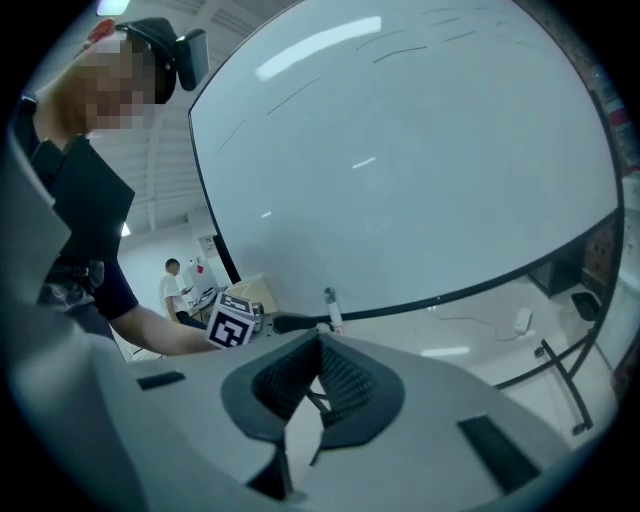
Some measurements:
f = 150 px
In camera coordinates, the spot at (442, 258) has a depth of 21 centimeters.
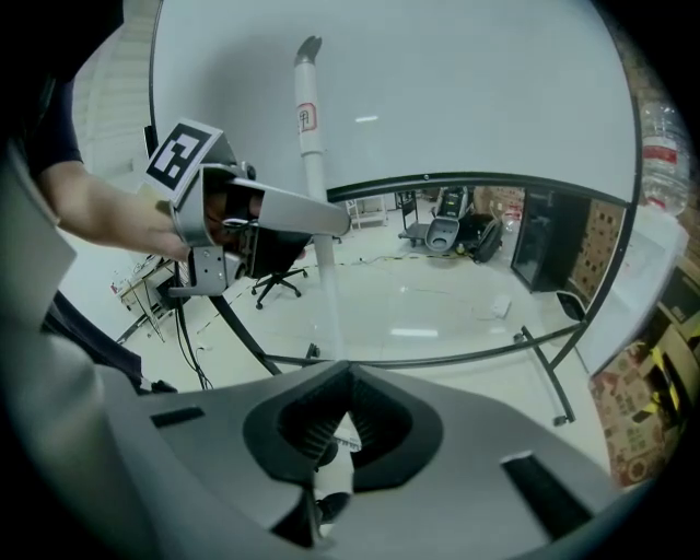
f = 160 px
In camera coordinates, the spot at (242, 368) has a depth of 94 centimeters.
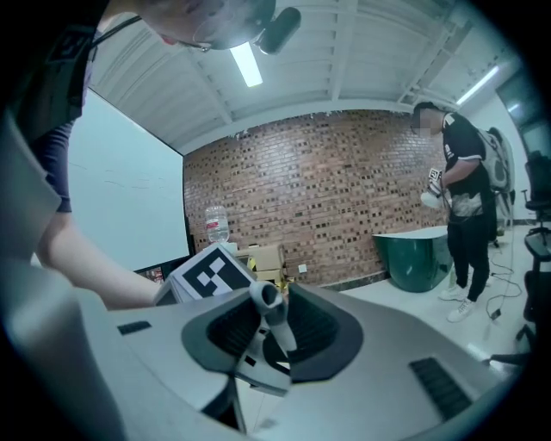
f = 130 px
In camera coordinates, the spot at (349, 223) has a depth of 145 centimeters.
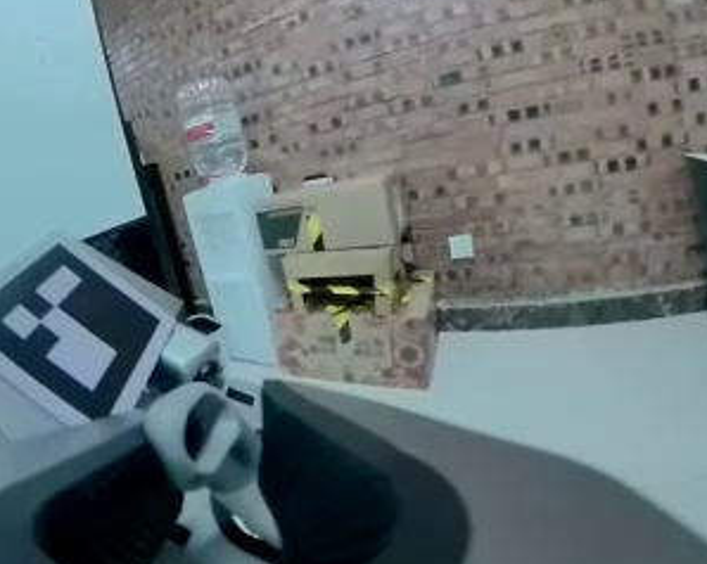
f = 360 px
In camera coordinates, the spot at (209, 93) has a depth of 124 centimeters.
